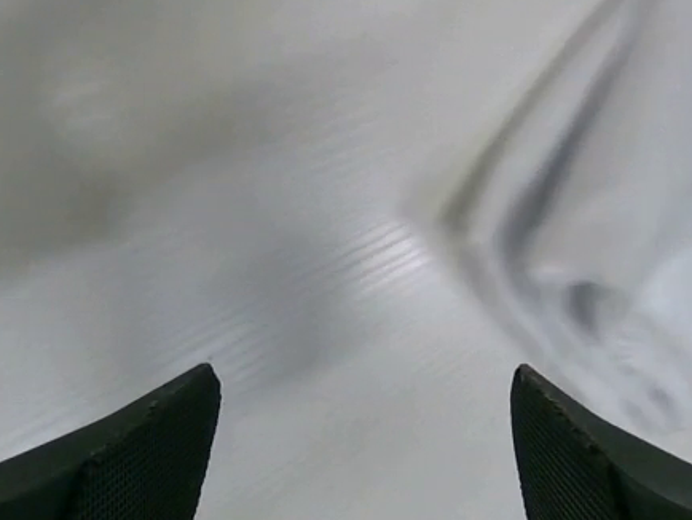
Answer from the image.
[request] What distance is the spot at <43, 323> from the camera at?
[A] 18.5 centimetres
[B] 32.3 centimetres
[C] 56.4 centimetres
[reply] A
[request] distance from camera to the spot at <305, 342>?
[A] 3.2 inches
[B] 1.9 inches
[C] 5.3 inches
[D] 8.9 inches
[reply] D
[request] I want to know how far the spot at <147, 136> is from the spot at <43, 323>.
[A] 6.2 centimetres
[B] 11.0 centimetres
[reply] A
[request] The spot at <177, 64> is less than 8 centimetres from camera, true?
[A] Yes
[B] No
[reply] B
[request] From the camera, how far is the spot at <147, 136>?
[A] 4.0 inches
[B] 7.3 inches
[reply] B
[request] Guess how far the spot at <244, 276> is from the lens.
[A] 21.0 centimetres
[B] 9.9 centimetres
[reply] A
